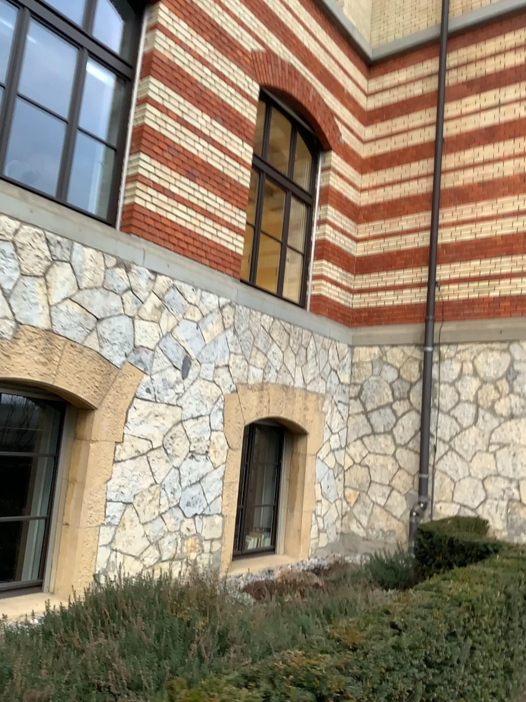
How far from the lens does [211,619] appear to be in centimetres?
315

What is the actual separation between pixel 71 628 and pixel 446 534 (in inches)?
120

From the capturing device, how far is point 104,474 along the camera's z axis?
15.9 feet

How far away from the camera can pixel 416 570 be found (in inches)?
188

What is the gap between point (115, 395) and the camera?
4902 mm

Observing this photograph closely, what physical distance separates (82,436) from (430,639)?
3426mm

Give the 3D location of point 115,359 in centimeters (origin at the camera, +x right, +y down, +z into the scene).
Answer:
(-126, 14, 497)

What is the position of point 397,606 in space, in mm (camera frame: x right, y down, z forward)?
(569, 1104, 2439)

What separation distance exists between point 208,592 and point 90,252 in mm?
2823

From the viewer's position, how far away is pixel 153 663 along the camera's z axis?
8.73ft

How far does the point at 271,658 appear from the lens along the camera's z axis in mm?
1854

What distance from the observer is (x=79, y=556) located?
4.73 meters

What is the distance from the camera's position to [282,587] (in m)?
4.45

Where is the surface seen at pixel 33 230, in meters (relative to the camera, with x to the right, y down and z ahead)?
(-1.71, -0.84, 4.33)

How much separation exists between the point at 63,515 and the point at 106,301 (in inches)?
71.5

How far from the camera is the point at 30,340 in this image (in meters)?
4.32
